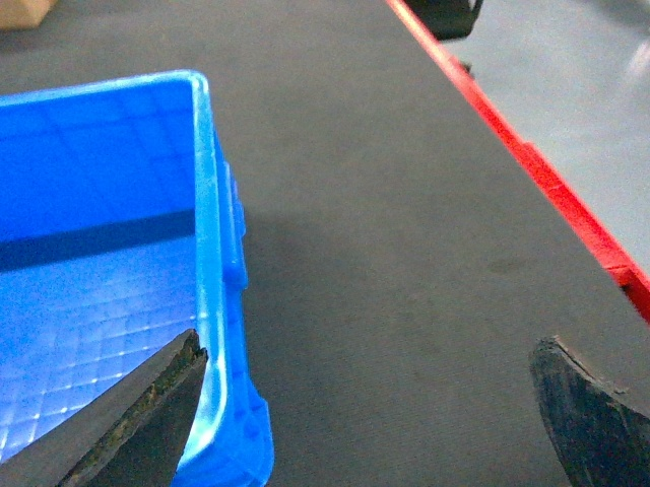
Compared with the jaws, is the blue crate on the left or the right? left
what's the forward distance to the blue crate from the fingertips along the tool axis
(in cm) Leave out the unit. 33.9
